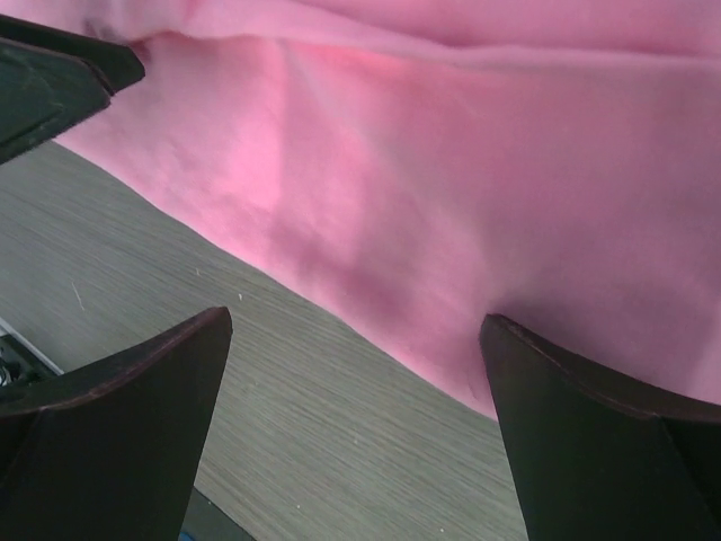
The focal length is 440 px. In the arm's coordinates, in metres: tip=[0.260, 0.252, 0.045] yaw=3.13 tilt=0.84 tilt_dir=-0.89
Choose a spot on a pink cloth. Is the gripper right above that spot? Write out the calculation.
Pink cloth: at (432, 163)
Going straight down, the gripper lands at: (398, 300)
Offset right in the image ≈ 0.012 m
Offset up in the image ≈ 0.052 m
Image right, in the arm's axes = (cos(yaw), sin(yaw)) = (cos(3.13), sin(3.13)) = (-1.000, 0.012)
Image up, in the arm's axes = (-sin(yaw), cos(yaw)) = (-0.012, -1.000)
Move = offset right × image right + offset up × image up = 0.012 × (-1.000, 0.012) + 0.052 × (-0.012, -1.000) = (-0.013, -0.052) m
Goal = tip + move = (0.260, 0.252) + (-0.013, -0.052) = (0.247, 0.200) m
Distance to move = √((-0.013)² + (-0.052)²) = 0.054 m
Lined up (within 0.02 m)? 0.054 ≥ 0.02, so no
